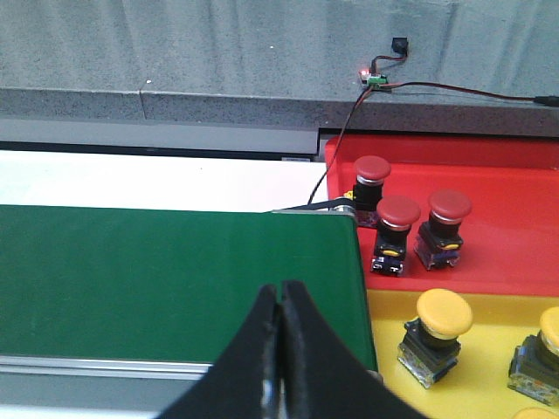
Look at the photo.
Between the spot at pixel (x=298, y=305) and the spot at pixel (x=438, y=248), the one lying at greater depth is the spot at pixel (x=438, y=248).
The distance from the camera to the spot at pixel (x=312, y=264) is 13.7 inches.
From where the picture was taken, the spot at pixel (x=372, y=252) is about 17.6 inches away.
The spot at pixel (x=161, y=406) is at a depth of 12.6 inches.
In this image, the depth of the spot at pixel (x=343, y=240) is roughly 14.4 inches.
The camera sees the spot at pixel (x=442, y=102) at a depth of 20.0 inches.
